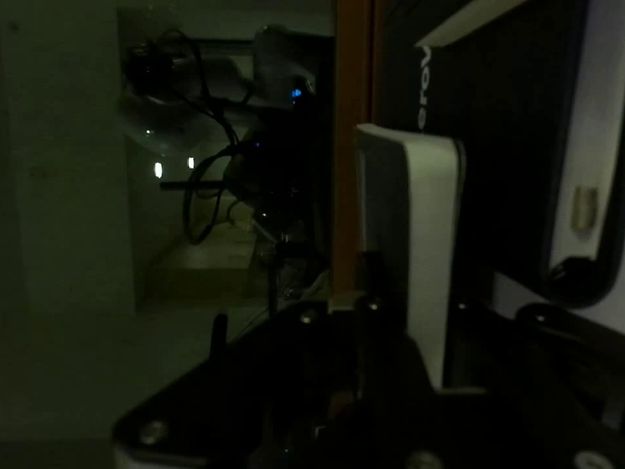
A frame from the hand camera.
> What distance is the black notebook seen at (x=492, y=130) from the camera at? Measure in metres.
Roughly 0.136 metres from the viewpoint.
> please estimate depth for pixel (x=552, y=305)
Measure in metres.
0.122 metres, roughly.
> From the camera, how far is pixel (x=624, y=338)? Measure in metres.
That's 0.112 metres.
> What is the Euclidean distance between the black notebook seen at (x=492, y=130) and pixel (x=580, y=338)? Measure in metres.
It comes to 0.060 metres.
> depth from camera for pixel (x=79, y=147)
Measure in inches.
About 151.5 inches from the camera.
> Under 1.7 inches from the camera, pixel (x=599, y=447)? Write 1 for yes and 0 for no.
0
